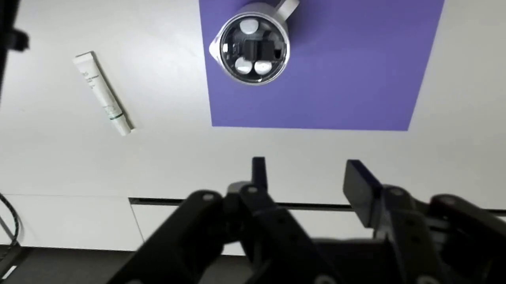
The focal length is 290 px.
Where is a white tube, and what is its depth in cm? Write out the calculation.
Pixel: (85, 62)
Edge pixels: (81, 55), (122, 135)
Apparent span = √((122 − 81)² + (135 − 55)²) = 90 px
True span ≈ 14.1 cm
Distance = focal length × true span / apparent span = 290 × 14.1 / 90 = 45.4 cm
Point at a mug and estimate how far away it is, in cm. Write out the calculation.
Pixel: (250, 44)
Edge pixels: (219, 32), (289, 45)
Apparent span = √((289 − 219)² + (45 − 32)²) = 71 px
True span ≈ 8.1 cm
Distance = focal length × true span / apparent span = 290 × 8.1 / 71 = 33.1 cm
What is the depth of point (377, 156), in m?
0.514
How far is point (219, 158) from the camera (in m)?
0.543
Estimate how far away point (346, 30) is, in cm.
40.8
